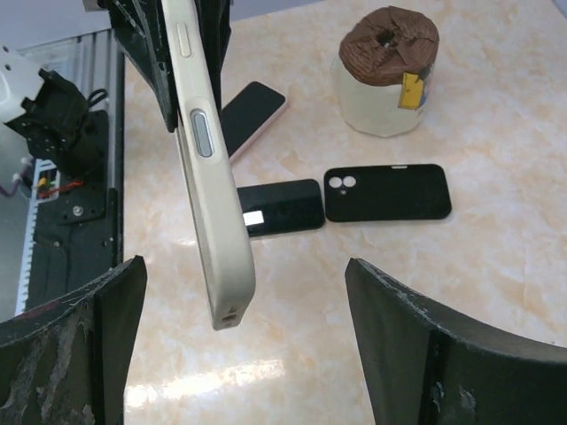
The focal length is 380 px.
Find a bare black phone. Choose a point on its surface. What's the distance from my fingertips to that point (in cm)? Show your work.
Where the fingertips would meet: at (246, 268), depth ≈ 14.9 cm
Bare black phone: at (380, 192), depth ≈ 48.9 cm
Forward = object depth − fingertip depth = 48.9 − 14.9 = 34.0 cm
Right of the fingertips ≈ 16.1 cm
Down from the fingertips ≈ -4.9 cm
Distance = √(forward² + right² + down²) = √(34.0² + 16.1² + (-4.9)²) = 37.9 cm
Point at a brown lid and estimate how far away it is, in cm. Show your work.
Position in the image: (388, 46)
Edge pixels: (343, 65), (435, 27)
Span in the image = √((435 − 343)² + (65 − 27)²) = 100 px
Physical span ≈ 11.4 cm
Depth = focal length × physical span ÷ span in the image = 380 × 11.4 ÷ 100 = 43.3 cm
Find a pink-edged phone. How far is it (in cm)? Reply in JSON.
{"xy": [258, 105], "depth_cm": 57.4}
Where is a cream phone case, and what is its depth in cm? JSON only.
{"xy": [211, 186], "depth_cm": 11.1}
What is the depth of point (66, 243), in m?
0.517
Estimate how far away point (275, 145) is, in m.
0.550
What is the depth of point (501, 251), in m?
0.439
